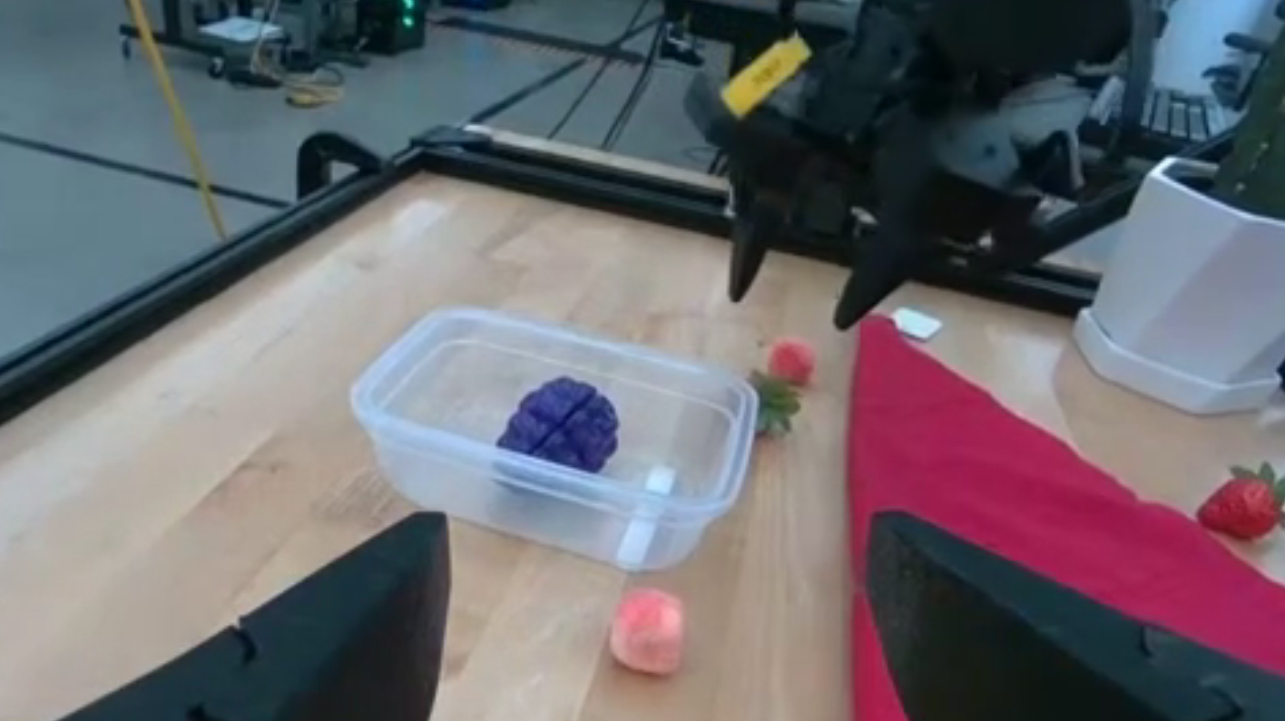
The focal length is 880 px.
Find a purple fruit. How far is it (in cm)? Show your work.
Location: (564, 420)
Edge pixels: (518, 407), (617, 436)
Size in the image = sqrt((617 - 518)^2 + (436 - 407)^2) = 103 px
Physical size: about 4.8 cm
Distance = focal length * physical size / size in the image = 880 * 4.8 / 103 = 41.0 cm
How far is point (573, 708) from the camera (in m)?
0.316
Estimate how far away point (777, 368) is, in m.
0.551
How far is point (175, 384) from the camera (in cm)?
45.5
